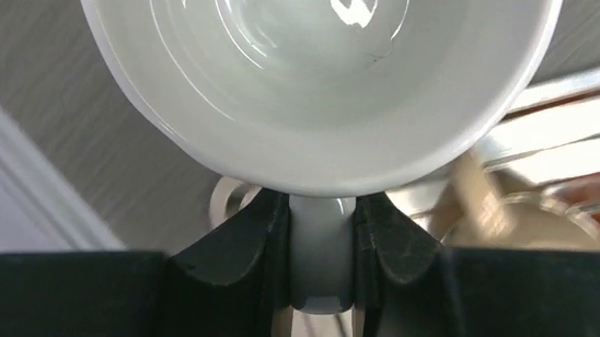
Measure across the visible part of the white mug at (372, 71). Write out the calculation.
Actual size: about 8.3 cm
Endpoints: (112, 71), (533, 71)
Apparent size = 533 - 112 = 421 px
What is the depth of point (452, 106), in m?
0.100
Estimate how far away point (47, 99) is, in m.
0.351
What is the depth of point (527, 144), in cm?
30.4
